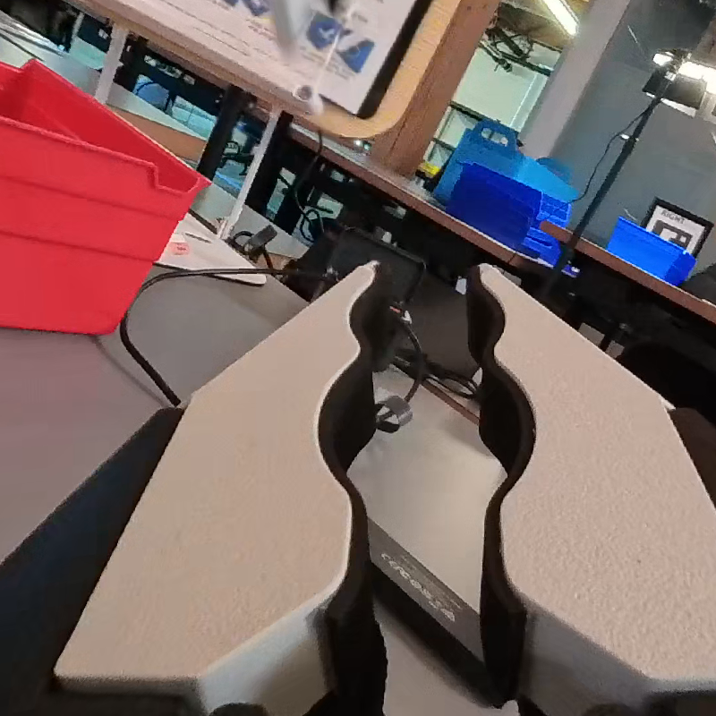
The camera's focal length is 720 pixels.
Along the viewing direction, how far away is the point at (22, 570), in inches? 3.1 inches
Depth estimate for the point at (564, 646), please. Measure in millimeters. 67 millimeters
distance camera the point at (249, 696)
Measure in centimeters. 6.8 centimeters
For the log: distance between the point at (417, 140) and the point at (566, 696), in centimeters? 328.4 centimeters
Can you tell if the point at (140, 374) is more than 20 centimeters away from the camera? Yep
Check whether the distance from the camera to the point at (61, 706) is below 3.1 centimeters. Nope
